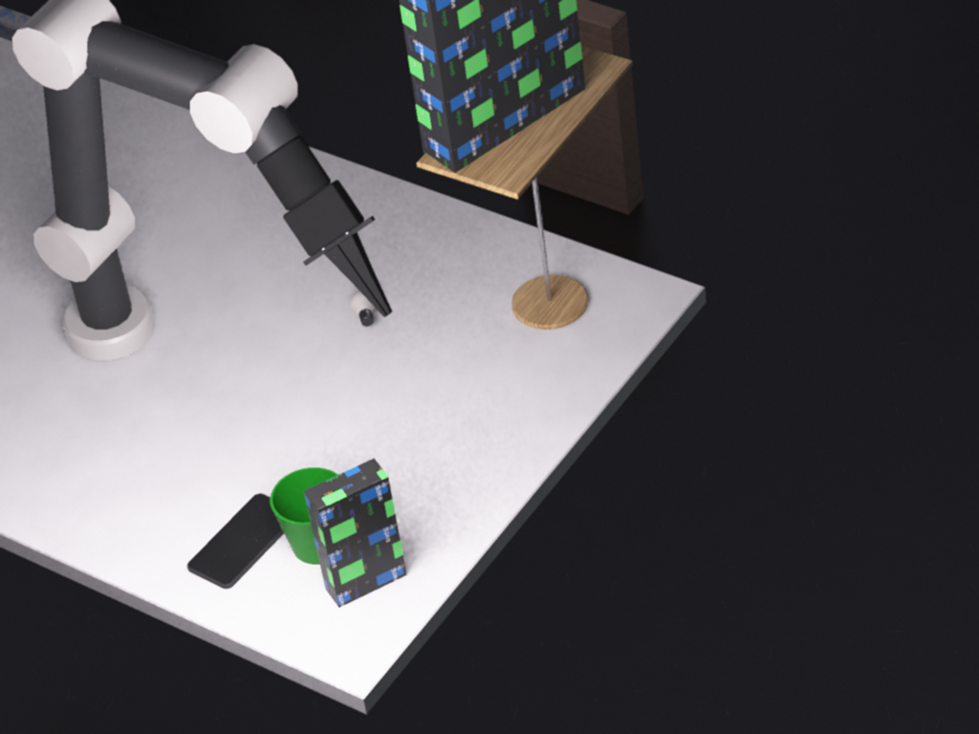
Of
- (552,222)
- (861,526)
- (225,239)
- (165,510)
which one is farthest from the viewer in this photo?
(552,222)

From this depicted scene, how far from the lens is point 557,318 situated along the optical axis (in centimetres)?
375.9

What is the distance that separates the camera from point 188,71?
3.439 meters

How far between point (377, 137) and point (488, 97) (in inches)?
79.79

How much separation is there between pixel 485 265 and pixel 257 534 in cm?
52.7

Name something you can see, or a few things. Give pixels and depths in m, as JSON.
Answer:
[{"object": "bulb", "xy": [361, 308], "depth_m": 3.786}]

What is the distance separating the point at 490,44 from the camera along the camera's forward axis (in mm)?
3431

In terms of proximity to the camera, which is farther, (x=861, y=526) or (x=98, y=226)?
(x=861, y=526)

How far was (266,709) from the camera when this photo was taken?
14.890 feet

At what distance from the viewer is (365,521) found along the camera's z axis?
339.4 cm

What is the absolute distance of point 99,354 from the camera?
3.791 m

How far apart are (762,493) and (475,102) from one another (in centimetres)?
145.3

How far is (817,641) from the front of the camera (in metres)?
4.519

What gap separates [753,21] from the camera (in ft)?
18.415

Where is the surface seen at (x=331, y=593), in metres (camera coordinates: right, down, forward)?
(-0.183, 0.262, 3.462)

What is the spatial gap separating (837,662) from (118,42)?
1.631 metres

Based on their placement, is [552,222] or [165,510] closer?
[165,510]

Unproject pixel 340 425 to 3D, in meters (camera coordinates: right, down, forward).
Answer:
(-0.183, 0.072, 3.675)
